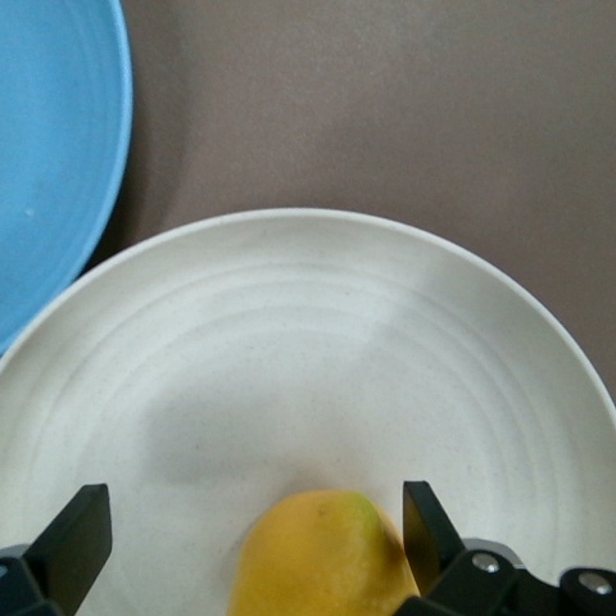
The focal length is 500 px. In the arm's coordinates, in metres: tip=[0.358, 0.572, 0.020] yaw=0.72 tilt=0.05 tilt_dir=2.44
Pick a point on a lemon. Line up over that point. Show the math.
Lemon: pixel (321, 555)
Going straight down, the gripper lands at: (259, 468)
Offset right in the picture ≈ 0.019 m
Offset up in the picture ≈ -0.009 m
Picture right, in the arm's axes = (cos(yaw), sin(yaw)) = (cos(0.72), sin(0.72)) = (0.752, 0.659)
Picture up, in the arm's axes = (-sin(yaw), cos(yaw)) = (-0.659, 0.752)
Move = offset right × picture right + offset up × picture up = 0.019 × (0.752, 0.659) + (-0.009) × (-0.659, 0.752) = (0.020, 0.006) m
Goal = tip + move = (0.358, 0.572) + (0.020, 0.006) = (0.378, 0.578) m
Distance to move = √(0.020² + 0.006²) = 0.021 m
Lined up to begin with (within 0.02 m)? 0.021 ≥ 0.02, so no
